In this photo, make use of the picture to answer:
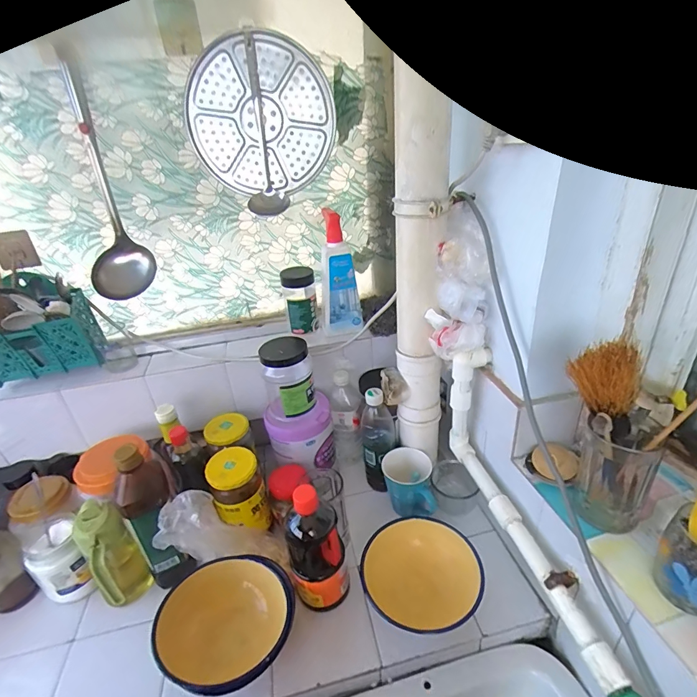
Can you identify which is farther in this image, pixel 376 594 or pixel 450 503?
pixel 450 503

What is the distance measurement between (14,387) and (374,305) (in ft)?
2.320

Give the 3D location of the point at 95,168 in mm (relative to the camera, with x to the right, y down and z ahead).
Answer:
(-418, -297, 659)

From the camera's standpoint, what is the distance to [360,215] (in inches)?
31.67

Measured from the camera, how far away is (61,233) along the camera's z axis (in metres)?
0.707

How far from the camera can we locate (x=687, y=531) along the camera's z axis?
394 mm

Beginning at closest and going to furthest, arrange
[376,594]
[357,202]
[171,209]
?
[376,594] → [171,209] → [357,202]

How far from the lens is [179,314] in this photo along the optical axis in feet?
2.658

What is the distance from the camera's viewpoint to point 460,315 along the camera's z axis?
61.0 cm

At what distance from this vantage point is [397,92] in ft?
1.680

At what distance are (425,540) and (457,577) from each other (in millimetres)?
69

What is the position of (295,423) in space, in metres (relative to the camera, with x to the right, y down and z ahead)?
(-0.097, 0.137, 0.728)

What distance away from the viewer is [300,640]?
0.598 meters

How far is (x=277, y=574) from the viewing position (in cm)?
59.5

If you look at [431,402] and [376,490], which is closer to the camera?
[431,402]

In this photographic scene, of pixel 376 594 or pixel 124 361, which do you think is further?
pixel 124 361

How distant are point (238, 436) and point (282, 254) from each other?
367 millimetres

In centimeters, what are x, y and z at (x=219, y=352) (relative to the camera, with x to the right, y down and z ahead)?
(-25.7, 0.8, 79.5)

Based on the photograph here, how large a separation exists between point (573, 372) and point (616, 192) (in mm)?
221

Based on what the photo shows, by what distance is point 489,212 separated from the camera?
578 millimetres

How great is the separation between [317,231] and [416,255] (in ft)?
0.925

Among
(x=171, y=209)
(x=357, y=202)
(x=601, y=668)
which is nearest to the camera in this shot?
(x=601, y=668)

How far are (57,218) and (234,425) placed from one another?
476 mm
